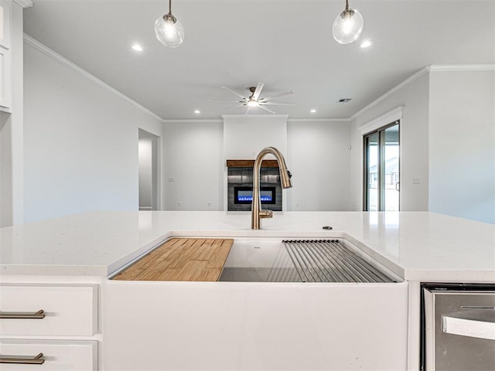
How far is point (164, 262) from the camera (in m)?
0.771
